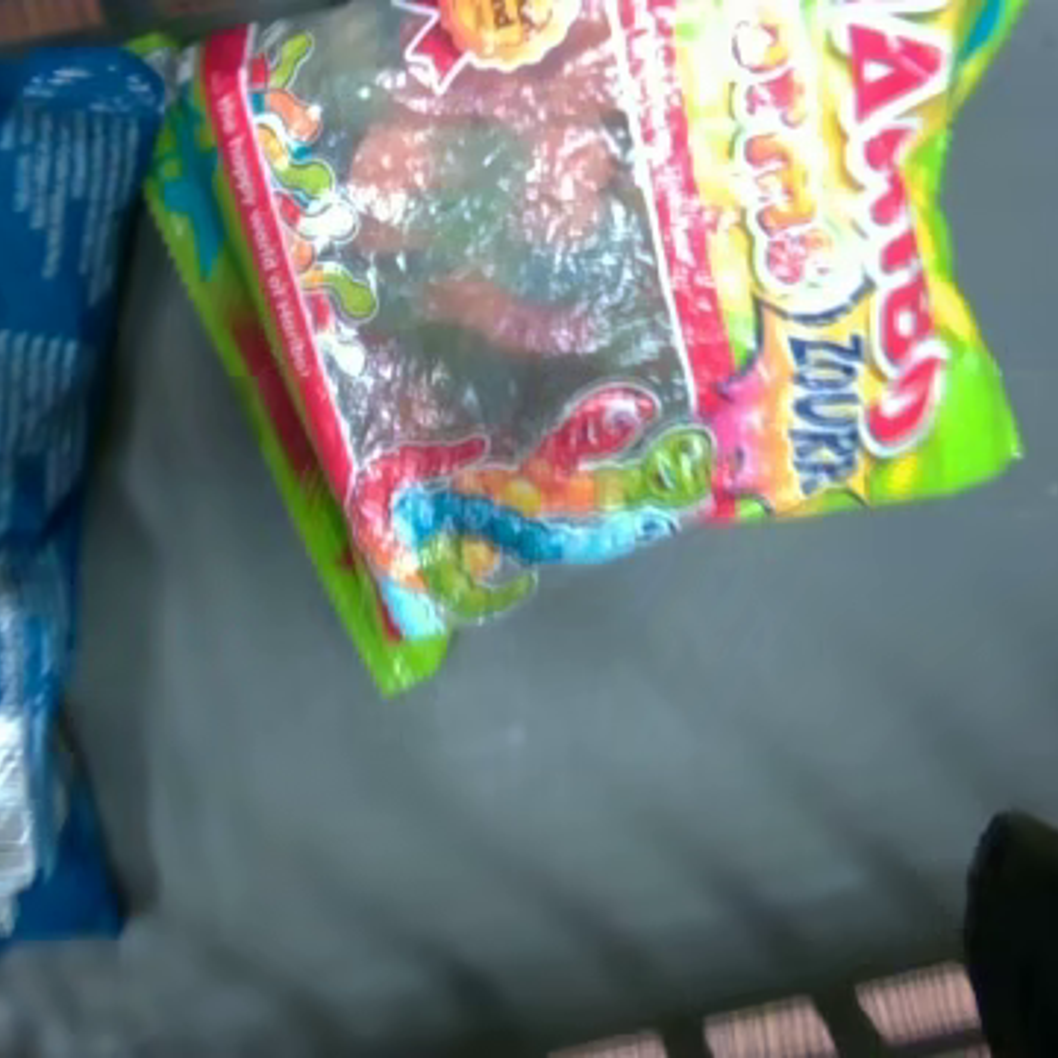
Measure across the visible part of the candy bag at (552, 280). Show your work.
True size ≈ 13.0 cm
Endpoints: (273, 346), (934, 190)
Size in the image = √((934 − 273)² + (346 − 190)²) = 679 px
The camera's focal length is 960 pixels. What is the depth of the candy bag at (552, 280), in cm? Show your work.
Depth = focal length × true size ÷ size in the image = 960 × 13.0 ÷ 679 = 18.4 cm
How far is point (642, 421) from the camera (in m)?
0.189
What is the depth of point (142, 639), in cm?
21.4
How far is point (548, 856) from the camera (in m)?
0.225
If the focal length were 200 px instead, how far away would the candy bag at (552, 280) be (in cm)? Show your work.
Depth = focal length × true size ÷ size in the image = 200 × 13.0 ÷ 679 = 3.8 cm
